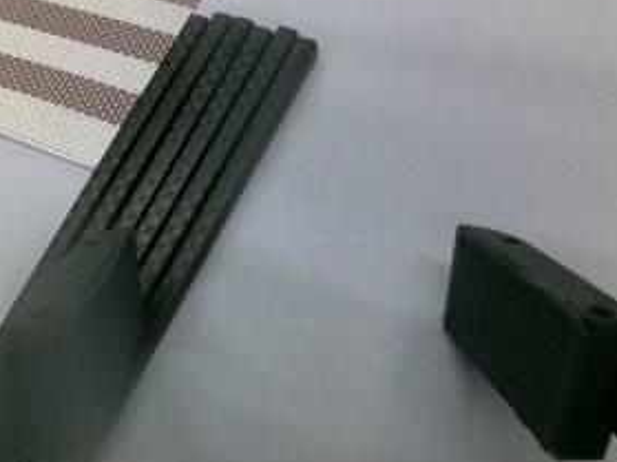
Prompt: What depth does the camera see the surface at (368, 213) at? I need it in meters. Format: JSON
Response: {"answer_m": 0.119}

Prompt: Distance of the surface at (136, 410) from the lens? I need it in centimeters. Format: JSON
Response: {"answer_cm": 10.1}

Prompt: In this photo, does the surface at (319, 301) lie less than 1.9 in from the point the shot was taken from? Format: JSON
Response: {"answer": false}

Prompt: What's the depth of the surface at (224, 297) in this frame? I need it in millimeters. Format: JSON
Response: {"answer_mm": 110}

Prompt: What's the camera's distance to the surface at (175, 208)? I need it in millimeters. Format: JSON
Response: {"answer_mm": 114}

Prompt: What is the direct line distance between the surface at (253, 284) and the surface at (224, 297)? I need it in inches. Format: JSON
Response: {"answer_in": 0.3}

